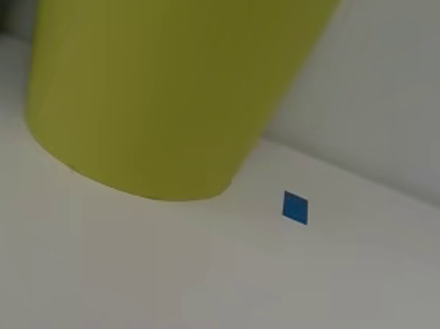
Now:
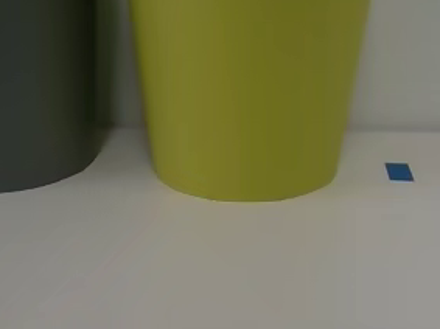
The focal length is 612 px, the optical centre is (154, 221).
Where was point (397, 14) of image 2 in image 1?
[359, 31]
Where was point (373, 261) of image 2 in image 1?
[229, 318]
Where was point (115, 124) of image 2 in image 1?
[5, 29]
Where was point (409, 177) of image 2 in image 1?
[303, 218]
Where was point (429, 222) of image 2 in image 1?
[306, 284]
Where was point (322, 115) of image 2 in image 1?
[236, 120]
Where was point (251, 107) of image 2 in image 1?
[157, 82]
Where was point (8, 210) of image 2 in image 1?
out of view
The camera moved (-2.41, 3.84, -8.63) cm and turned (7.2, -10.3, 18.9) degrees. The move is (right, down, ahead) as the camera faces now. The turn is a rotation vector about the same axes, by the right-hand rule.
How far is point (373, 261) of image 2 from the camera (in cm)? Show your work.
Match in image 1: (229, 318)
Lens distortion: small
Corrected for the turn = (229, 318) rotated by (-7.2, 10.3, -18.9) degrees = (389, 353)
Parallax in y = 353 - 261 = 92 px
Pixels from centre = 353 - 221 = 132 px
Depth = (focal length * move down - pixels from centre * move ahead) / parallax = (612 * 3.84 - 132 * (-8.63)) / 92 = (2350.08 - (-1139.16)) / 92 = 3489.24 / 92 = 37.9 cm
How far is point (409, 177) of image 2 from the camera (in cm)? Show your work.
Match in image 1: (303, 218)
Lens distortion: small
Corrected for the turn = (303, 218) rotated by (-7.2, 10.3, -18.9) degrees = (428, 226)
Parallax in y = 226 - 177 = 49 px
Pixels from centre = 226 - 221 = 5 px
Depth = (focal length * move down - pixels from centre * move ahead) / parallax = (612 * 3.84 - 5 * (-8.63)) / 49 = (2350.08 - (-43.15)) / 49 = 2393.23 / 49 = 48.8 cm
